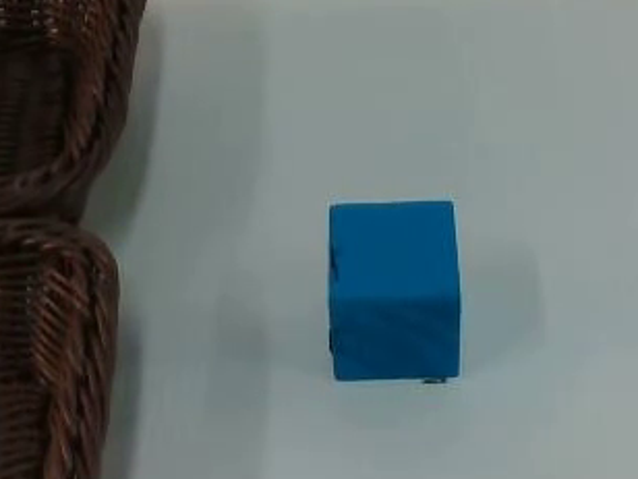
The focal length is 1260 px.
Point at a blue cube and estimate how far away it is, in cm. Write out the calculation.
Position in the image: (394, 289)
Endpoints: (394, 202), (394, 380)
Apparent size = 380 − 202 = 178 px
Real size ≈ 6.8 cm
Depth = focal length × real size ÷ apparent size = 1260 × 6.8 ÷ 178 = 48.1 cm
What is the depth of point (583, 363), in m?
0.485
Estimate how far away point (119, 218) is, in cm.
55.6
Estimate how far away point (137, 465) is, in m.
0.468
